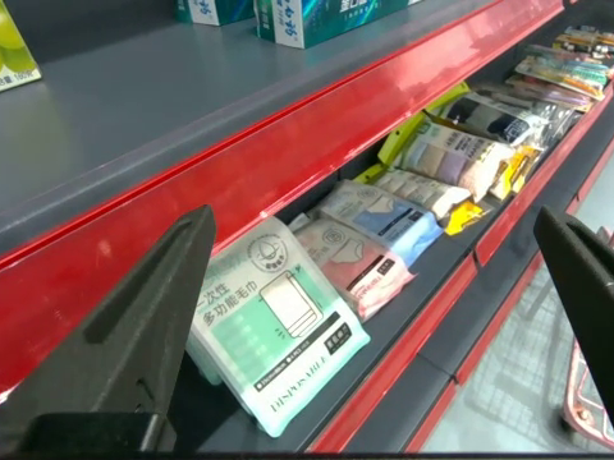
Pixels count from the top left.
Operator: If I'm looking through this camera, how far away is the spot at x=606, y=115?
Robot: 169.9 cm.
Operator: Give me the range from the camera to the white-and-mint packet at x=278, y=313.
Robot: 51.7 cm.
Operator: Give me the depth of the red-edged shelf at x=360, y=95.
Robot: 22.8 cm.
